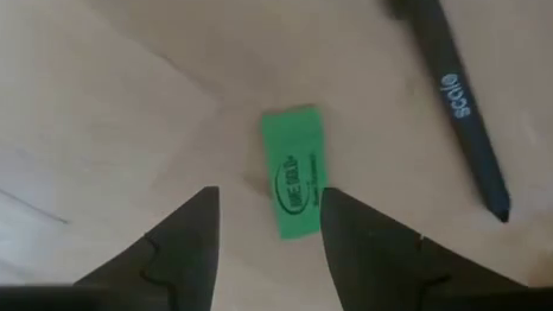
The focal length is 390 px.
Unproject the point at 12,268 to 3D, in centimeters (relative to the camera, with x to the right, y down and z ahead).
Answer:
(-9.3, 4.0, 12.8)

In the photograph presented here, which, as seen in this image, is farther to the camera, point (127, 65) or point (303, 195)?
point (303, 195)

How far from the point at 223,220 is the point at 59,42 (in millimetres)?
78

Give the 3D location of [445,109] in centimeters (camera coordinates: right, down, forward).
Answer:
(5.6, -1.5, 13.2)

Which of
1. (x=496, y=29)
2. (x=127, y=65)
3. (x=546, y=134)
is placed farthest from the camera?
(x=546, y=134)

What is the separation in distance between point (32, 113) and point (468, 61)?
0.136 m

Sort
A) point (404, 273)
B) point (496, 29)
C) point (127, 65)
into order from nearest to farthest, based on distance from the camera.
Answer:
1. point (404, 273)
2. point (127, 65)
3. point (496, 29)

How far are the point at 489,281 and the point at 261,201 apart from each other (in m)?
0.088

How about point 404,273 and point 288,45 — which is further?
point 288,45

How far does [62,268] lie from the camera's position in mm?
133

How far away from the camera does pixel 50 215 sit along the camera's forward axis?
0.399ft

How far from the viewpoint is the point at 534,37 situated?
130 millimetres

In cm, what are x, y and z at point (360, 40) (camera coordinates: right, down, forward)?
(2.5, -3.5, 11.7)

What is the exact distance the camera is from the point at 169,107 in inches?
4.46

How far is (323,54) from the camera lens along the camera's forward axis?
0.382 ft

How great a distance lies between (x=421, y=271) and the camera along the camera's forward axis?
0.207 feet

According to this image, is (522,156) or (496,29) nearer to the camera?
(496,29)

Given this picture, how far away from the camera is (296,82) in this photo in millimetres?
119

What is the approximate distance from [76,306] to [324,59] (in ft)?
0.327

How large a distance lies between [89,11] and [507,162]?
154 millimetres

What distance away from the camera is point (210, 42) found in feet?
0.351

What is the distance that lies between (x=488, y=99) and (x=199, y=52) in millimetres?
100

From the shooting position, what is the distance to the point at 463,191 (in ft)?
0.514
